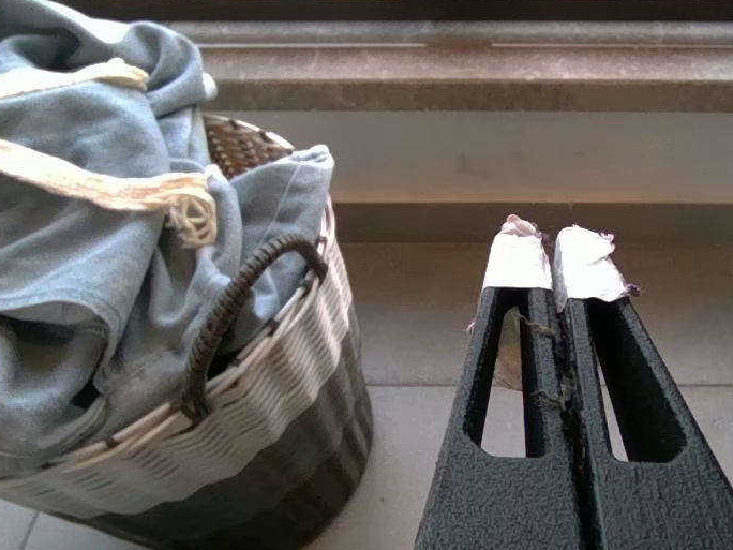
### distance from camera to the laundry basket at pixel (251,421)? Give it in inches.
I'd say 20.5 inches.

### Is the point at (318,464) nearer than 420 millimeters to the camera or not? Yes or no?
No

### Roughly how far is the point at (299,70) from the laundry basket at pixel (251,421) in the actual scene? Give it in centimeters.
The distance is about 47.0 centimeters.

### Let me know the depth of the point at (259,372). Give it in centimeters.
Its depth is about 49.7 centimeters.

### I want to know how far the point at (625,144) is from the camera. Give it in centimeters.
84.3 centimeters or so.

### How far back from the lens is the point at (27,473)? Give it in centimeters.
Around 45.8 centimeters.

